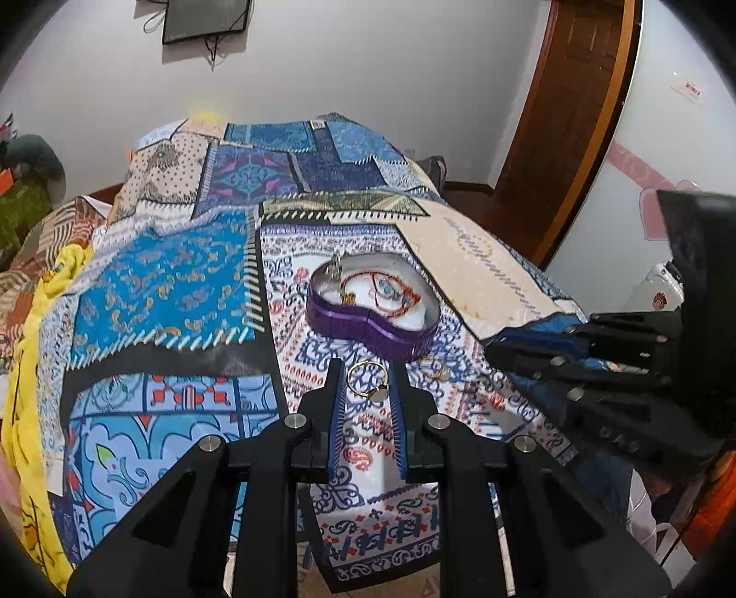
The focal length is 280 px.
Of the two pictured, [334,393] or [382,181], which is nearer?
[334,393]

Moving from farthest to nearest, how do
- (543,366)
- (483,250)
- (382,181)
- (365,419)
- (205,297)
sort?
(382,181) > (483,250) > (205,297) > (365,419) > (543,366)

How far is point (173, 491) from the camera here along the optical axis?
4.5cm

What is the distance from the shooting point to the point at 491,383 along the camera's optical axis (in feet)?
0.651

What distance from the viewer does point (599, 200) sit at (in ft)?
2.740

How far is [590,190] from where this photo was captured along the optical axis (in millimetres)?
869

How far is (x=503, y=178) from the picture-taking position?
1.949m

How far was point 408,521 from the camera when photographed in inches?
4.62

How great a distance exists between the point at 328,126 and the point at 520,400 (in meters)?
0.822

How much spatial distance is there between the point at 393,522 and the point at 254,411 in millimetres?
111

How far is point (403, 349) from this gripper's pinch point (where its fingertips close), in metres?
0.072

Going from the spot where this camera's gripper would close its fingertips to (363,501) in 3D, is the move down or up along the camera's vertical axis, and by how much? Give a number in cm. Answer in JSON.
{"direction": "down", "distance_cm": 8.2}

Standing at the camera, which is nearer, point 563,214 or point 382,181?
point 382,181

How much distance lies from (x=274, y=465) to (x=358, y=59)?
1.655 metres

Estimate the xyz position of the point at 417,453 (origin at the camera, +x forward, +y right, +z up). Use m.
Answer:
(0.070, 0.014, -0.044)

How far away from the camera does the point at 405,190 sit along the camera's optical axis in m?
0.619

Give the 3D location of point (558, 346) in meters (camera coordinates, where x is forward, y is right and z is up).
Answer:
(0.128, 0.104, -0.027)

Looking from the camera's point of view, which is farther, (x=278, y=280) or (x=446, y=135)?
(x=446, y=135)

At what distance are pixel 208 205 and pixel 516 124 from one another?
7.245ft

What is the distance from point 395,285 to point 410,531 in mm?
188

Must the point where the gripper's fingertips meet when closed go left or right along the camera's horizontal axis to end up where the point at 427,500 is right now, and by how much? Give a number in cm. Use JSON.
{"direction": "right", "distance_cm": 3.4}

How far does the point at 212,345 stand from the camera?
0.191 m

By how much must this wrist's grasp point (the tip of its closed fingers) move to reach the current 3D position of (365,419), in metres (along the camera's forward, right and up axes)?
(0.038, -0.002, -0.043)

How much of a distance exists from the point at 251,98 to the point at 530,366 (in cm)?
153.2

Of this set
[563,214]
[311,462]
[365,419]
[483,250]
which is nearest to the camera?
[311,462]

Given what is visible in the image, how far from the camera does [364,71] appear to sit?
3.826 feet

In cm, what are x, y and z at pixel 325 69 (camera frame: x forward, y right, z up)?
(108.9, -22.2, 116.0)
